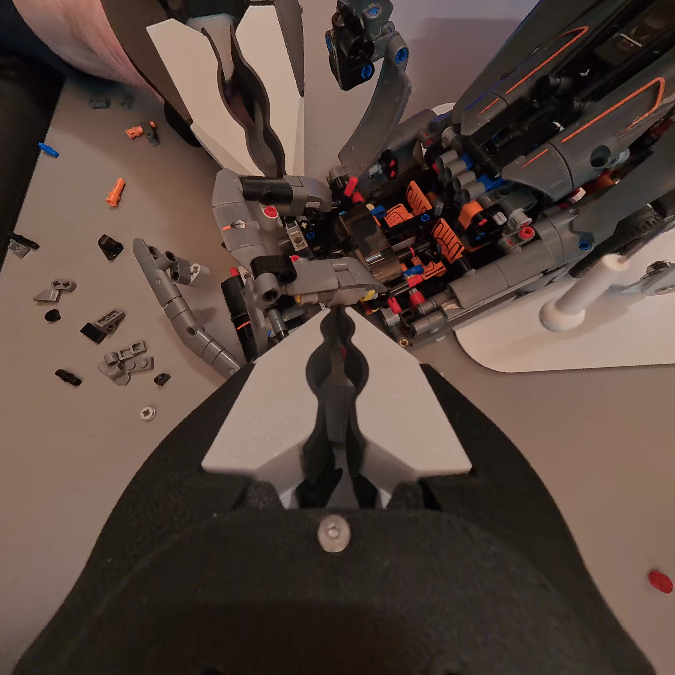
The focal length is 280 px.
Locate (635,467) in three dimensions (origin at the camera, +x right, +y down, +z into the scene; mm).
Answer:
(163, 71, 155)

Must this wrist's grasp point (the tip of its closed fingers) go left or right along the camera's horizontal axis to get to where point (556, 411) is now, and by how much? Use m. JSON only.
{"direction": "right", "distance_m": 0.127}

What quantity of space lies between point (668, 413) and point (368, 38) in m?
0.246

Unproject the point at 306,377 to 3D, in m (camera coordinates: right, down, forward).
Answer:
(-0.010, 0.013, 0.089)

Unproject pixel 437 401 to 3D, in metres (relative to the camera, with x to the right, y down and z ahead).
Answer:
(0.029, 0.018, 0.081)

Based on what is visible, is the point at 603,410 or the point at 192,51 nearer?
the point at 192,51

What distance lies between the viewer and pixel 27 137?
24.0 cm

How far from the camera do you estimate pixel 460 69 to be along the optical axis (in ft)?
0.830

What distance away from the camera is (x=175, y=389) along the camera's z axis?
18.1 centimetres

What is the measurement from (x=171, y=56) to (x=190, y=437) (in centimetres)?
17.9

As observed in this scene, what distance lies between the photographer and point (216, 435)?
2.78 inches

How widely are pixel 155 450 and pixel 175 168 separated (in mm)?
254

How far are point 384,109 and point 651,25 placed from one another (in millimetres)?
104

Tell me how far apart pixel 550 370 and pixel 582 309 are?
11.1cm

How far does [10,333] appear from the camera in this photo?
0.197 meters

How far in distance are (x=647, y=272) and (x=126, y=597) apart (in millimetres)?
260

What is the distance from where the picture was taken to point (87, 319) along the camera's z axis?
0.198m

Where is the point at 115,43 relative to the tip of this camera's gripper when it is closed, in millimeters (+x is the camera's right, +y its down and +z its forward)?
(-137, -166, 22)

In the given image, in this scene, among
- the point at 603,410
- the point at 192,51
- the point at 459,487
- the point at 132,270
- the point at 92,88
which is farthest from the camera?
the point at 92,88

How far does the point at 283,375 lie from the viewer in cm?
9.0

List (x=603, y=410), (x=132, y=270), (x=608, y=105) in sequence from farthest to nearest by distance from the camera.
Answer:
1. (x=132, y=270)
2. (x=603, y=410)
3. (x=608, y=105)

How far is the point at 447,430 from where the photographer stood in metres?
0.073

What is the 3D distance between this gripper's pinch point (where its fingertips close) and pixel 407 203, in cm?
8.4

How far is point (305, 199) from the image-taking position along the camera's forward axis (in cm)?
14.8

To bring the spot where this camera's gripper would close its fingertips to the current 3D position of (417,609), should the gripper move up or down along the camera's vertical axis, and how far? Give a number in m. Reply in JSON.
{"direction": "down", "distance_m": 0.055}

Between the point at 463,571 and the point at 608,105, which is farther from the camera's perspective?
the point at 608,105

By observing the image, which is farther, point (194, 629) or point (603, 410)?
point (603, 410)
